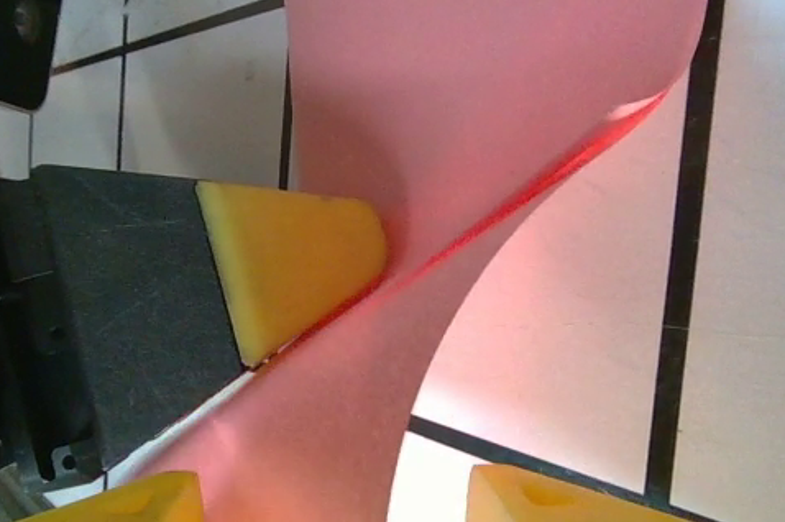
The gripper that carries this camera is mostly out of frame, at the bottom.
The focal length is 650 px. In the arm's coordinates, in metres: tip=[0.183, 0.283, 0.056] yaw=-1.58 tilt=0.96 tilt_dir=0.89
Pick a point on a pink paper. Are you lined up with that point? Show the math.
Pink paper: pixel (480, 9)
Going straight down, the gripper lands at: (511, 452)
Gap right in the image ≈ -0.001 m
Gap up in the image ≈ 0.086 m
Image right, in the arm's axes = (cos(yaw), sin(yaw)) = (cos(-1.58), sin(-1.58)) = (-0.009, -1.000)
Image up, in the arm's axes = (-sin(yaw), cos(yaw)) = (1.000, -0.009)
Move = gap right * image right + gap up * image up = -0.001 * (-0.009, -1.000) + 0.086 * (1.000, -0.009) = (0.086, 0.000) m
New position = tip + move = (0.183, 0.283) + (0.086, 0.000) = (0.269, 0.283) m
Length of the move = sqrt(0.086^2 + 0.000^2) = 0.086 m
Lined up (within 0.02 m)? 0.086 >= 0.02, so no
